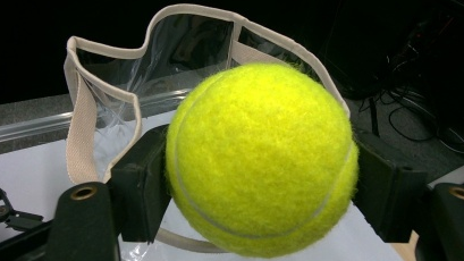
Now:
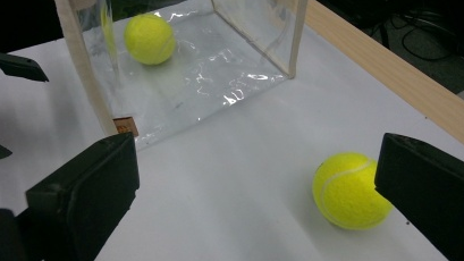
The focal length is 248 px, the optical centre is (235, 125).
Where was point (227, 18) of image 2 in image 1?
hidden
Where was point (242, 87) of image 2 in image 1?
hidden
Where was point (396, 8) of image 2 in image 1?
[385, 85]
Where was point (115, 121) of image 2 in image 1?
out of view
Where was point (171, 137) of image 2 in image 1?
out of view
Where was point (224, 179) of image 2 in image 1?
out of view
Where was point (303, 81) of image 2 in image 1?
hidden
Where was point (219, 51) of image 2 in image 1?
hidden
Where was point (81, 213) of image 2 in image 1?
on the gripper
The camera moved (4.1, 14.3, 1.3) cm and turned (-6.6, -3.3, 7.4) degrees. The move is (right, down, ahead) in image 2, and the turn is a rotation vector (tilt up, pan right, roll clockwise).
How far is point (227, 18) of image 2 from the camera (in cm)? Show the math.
Match in image 1: hidden, so can't triangulate
Depth: about 42.0 cm
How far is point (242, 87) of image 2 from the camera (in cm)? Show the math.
Match in image 1: hidden, so can't triangulate
Depth: about 33.5 cm
